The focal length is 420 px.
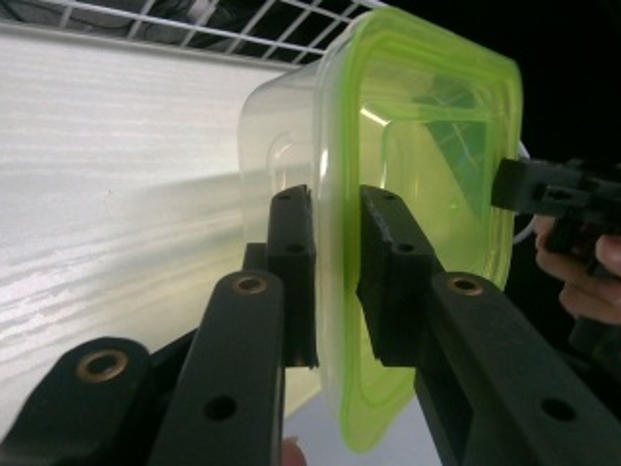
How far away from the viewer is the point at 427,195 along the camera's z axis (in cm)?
20.5

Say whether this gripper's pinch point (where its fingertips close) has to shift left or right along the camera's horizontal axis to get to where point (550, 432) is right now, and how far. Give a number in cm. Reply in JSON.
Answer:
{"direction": "right", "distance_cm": 2.4}

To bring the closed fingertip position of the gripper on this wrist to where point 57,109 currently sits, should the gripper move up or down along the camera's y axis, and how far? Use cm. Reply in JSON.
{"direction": "up", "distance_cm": 3.5}

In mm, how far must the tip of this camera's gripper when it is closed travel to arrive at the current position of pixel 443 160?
114

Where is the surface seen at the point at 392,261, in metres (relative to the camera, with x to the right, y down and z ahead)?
(0.016, 0.006, 0.083)

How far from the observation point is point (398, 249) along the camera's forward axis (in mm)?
85

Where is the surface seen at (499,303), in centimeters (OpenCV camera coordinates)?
(3.2, 1.2, 7.2)

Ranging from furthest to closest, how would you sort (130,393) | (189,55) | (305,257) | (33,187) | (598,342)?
(598,342) > (189,55) > (33,187) > (305,257) > (130,393)

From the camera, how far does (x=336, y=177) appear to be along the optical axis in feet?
0.338

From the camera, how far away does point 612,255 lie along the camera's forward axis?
0.657 ft

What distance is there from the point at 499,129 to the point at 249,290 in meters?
0.169

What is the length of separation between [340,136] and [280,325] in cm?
5.3

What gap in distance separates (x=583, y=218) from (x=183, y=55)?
0.199 meters

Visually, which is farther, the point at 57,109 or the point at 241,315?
the point at 57,109

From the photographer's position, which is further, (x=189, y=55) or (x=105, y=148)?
(x=189, y=55)

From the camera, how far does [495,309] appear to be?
2.79 inches

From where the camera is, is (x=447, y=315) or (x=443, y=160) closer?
(x=447, y=315)

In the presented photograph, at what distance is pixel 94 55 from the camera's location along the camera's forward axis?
0.495 feet

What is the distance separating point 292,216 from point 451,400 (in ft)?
0.167

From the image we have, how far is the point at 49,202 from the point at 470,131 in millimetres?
173

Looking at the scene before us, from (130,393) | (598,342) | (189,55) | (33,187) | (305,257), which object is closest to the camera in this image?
(130,393)

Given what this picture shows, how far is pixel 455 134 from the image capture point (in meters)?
0.196

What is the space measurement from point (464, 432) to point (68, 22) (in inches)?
6.78

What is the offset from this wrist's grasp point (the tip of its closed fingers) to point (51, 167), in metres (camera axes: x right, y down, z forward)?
(-0.083, -0.015, 0.020)

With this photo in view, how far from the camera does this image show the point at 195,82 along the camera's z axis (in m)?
0.186

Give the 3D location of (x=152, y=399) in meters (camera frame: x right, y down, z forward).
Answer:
(-0.023, 0.024, 0.061)

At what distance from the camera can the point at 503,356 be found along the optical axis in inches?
2.37
